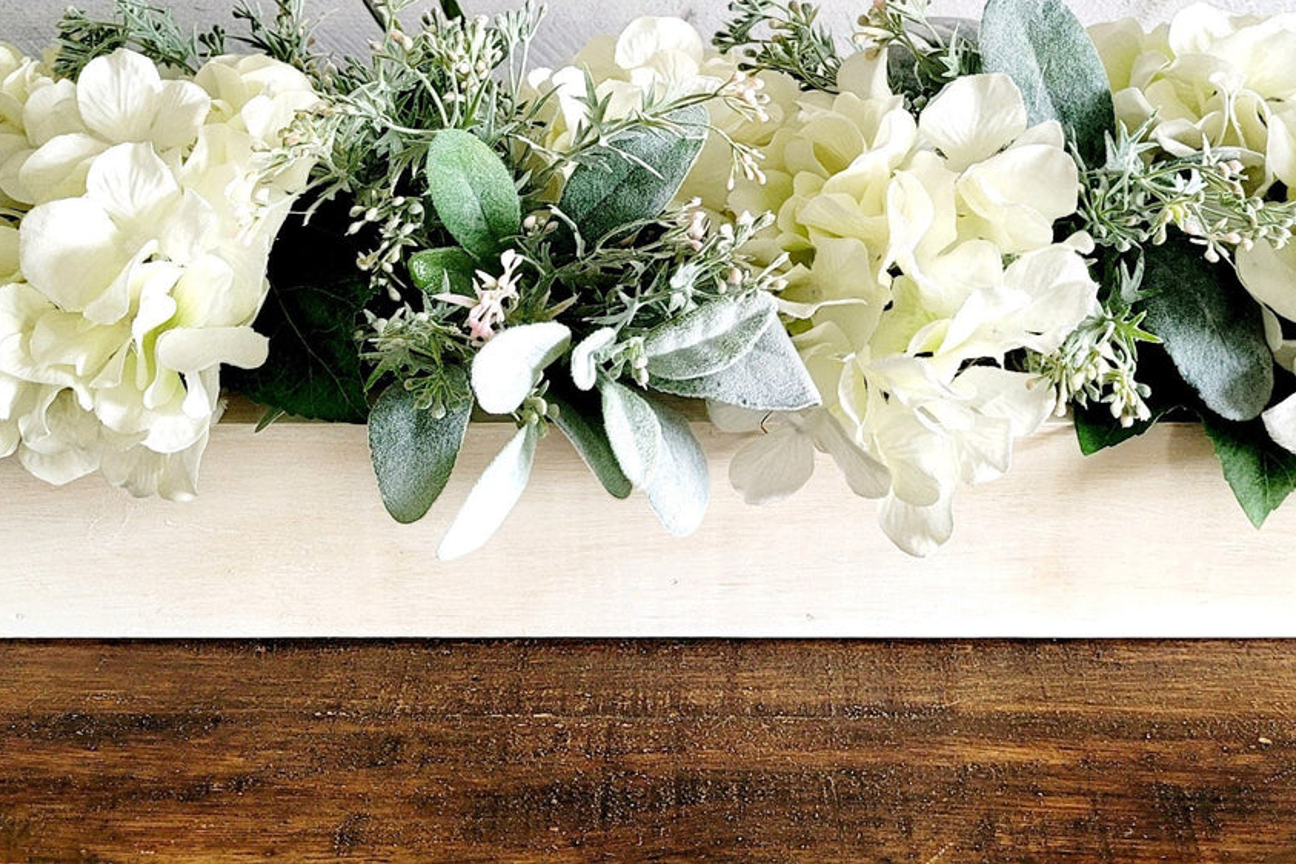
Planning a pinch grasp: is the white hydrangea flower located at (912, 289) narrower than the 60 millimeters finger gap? no
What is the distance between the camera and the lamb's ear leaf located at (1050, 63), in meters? 0.667 meters
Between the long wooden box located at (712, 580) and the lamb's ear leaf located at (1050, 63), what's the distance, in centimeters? 24.3 centimeters
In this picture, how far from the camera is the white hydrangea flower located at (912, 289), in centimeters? 61.5 centimeters
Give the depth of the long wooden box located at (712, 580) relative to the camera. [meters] 0.703 meters
